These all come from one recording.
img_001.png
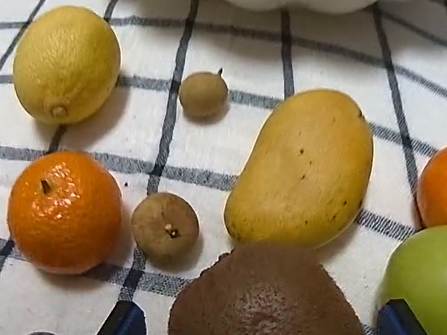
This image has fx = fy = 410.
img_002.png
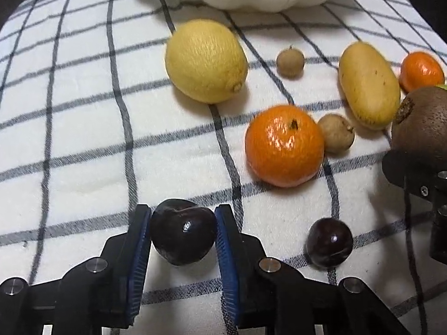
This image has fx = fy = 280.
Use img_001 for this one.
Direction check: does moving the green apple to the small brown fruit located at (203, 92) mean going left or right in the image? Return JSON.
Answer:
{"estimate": "left"}
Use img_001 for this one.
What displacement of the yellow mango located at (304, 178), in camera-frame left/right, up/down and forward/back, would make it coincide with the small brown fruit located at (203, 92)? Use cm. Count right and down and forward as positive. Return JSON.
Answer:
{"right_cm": -4.2, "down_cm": -4.3, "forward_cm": 4.1}
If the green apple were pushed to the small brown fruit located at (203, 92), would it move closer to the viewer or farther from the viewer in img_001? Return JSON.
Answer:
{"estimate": "farther"}
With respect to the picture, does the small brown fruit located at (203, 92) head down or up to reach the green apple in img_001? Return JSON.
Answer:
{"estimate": "down"}
